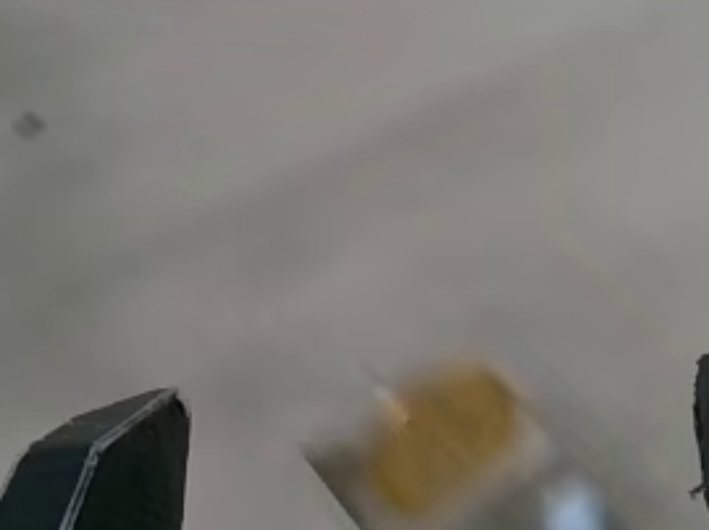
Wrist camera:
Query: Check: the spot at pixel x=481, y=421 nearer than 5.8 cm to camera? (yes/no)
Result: No.
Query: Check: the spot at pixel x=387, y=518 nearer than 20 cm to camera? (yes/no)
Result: Yes.
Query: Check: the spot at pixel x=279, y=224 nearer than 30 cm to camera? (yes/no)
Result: Yes.
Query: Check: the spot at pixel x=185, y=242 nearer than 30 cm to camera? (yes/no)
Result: Yes.
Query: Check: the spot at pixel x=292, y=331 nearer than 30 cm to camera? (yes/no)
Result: Yes.
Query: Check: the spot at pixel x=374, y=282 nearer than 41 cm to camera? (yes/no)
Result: Yes.
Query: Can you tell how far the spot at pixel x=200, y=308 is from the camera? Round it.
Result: Around 18 cm.
